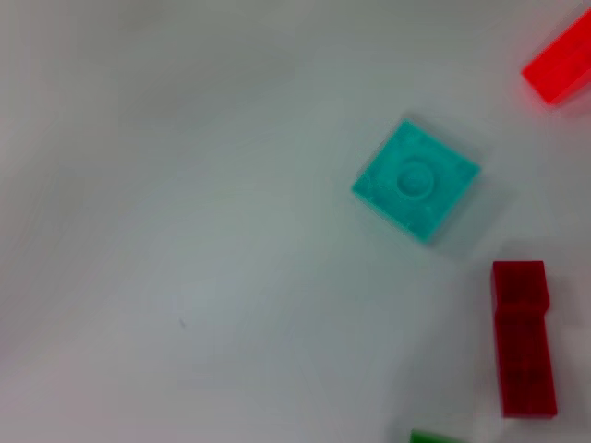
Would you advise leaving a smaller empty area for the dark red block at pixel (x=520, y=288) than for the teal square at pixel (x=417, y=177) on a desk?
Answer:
yes
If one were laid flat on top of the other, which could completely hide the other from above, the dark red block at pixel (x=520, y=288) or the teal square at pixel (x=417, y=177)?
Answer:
the teal square
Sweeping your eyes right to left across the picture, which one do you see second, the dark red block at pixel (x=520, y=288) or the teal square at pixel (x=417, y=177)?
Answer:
the teal square
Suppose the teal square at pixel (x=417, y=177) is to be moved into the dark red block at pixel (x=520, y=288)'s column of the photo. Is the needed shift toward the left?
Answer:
no
